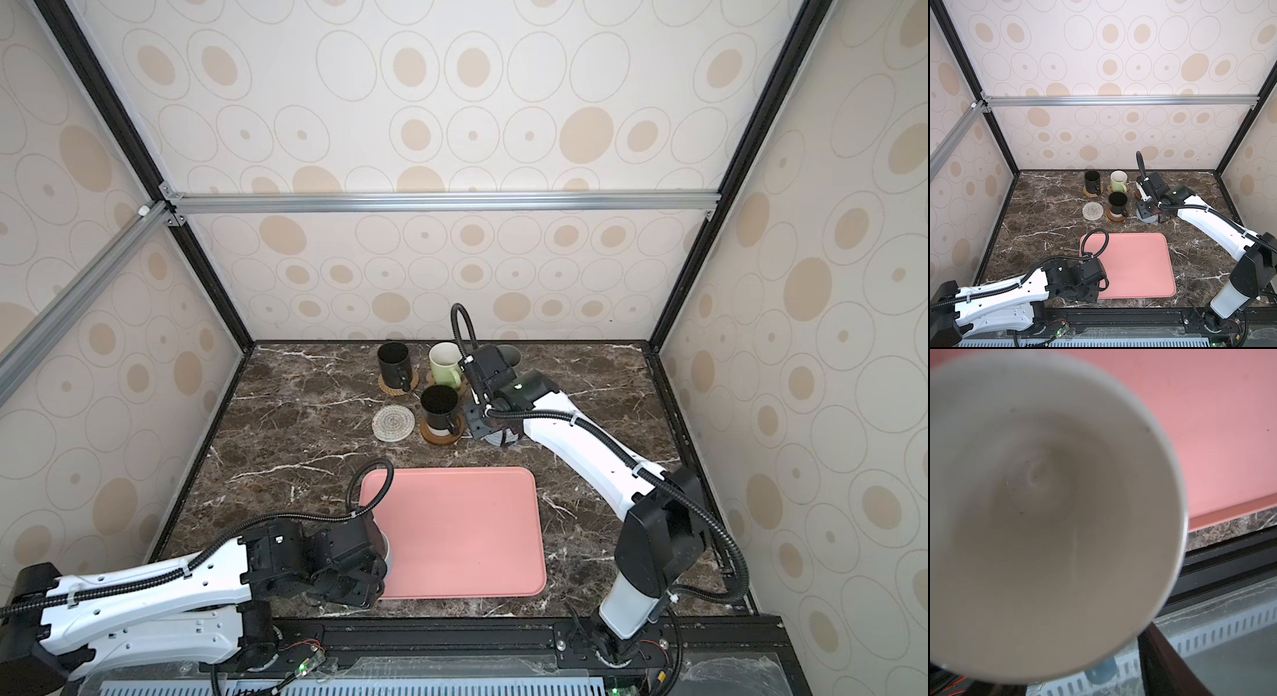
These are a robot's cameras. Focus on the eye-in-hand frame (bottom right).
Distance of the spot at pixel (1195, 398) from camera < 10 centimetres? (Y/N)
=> N
